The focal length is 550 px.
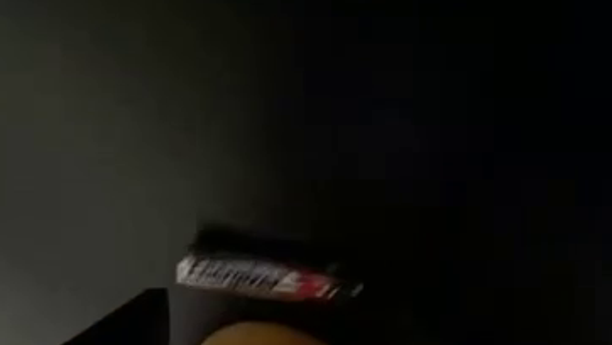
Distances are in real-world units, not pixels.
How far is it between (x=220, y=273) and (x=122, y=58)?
57 mm

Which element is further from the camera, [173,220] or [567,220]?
[173,220]

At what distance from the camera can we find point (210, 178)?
0.123 meters

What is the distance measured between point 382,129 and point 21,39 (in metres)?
0.079

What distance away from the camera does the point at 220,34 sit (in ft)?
0.339

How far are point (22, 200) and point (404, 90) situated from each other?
10.7 centimetres

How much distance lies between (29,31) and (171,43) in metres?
0.033

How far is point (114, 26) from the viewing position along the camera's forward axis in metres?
0.107

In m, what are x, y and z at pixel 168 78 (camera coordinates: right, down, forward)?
(-0.028, -0.019, 0.111)

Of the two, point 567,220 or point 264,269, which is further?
point 264,269

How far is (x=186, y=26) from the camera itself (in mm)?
104

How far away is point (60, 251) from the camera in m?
0.153

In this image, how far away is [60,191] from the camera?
0.453 feet

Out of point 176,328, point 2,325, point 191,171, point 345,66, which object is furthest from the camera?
point 2,325

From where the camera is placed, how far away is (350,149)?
111mm

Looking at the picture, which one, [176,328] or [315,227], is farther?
[176,328]

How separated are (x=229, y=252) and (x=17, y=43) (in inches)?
2.70

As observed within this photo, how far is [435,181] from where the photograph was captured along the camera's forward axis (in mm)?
110

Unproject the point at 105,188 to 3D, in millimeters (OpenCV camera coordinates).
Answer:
(-51, 4, 134)

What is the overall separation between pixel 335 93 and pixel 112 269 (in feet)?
0.290

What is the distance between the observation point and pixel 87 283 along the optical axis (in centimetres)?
15.9

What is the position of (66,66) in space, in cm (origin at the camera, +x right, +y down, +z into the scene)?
(-5.2, -2.3, 11.5)

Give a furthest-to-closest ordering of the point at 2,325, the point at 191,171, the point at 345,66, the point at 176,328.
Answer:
the point at 2,325, the point at 176,328, the point at 191,171, the point at 345,66
